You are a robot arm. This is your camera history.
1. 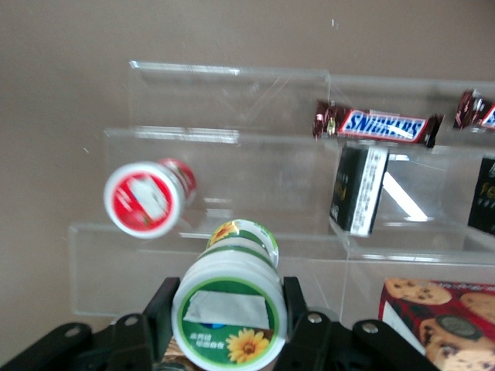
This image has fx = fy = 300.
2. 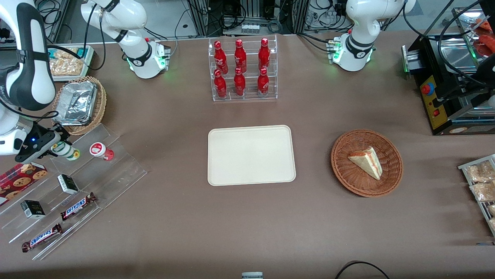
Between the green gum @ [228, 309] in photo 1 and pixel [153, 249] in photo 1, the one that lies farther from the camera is pixel [153, 249] in photo 1.
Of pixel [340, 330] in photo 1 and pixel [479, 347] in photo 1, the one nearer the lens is pixel [340, 330] in photo 1.
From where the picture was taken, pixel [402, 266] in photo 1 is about eleven inches away.
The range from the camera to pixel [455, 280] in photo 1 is eleven inches.
